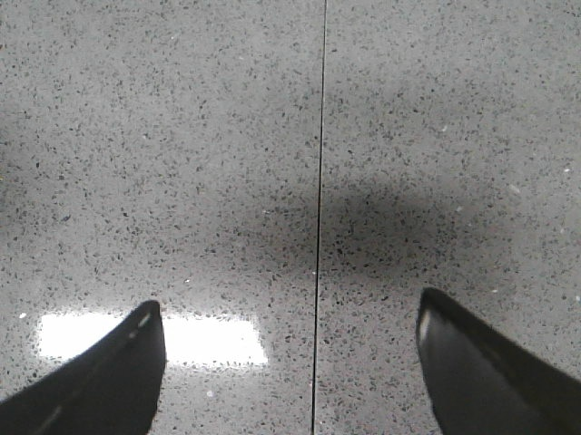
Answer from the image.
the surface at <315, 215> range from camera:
28.1 cm
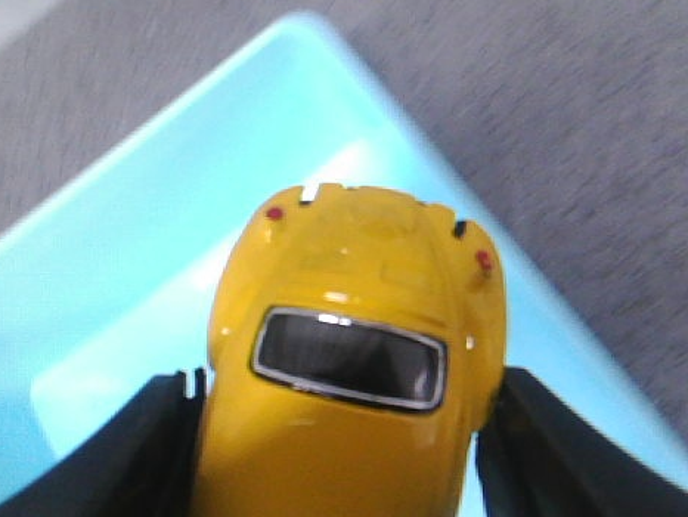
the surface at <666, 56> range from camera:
32.0 cm
